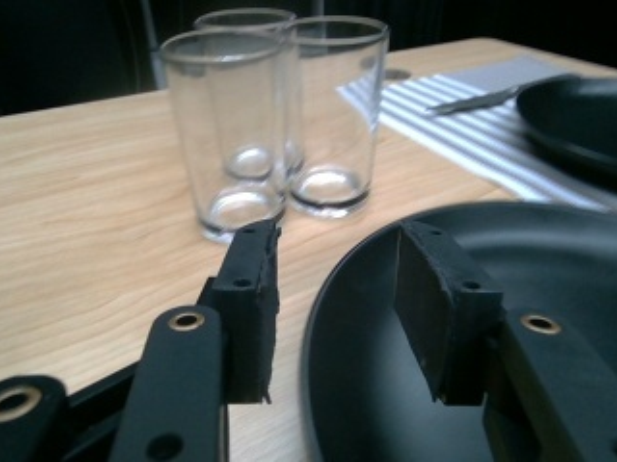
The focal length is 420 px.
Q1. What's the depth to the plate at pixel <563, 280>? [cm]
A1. roughly 21 cm

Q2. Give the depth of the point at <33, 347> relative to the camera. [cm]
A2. roughly 19 cm

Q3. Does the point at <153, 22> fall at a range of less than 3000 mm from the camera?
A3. yes

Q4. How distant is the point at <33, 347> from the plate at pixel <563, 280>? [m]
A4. roughly 0.26 m

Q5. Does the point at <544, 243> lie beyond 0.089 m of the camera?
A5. yes

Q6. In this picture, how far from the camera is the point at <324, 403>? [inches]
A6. roughly 5 in

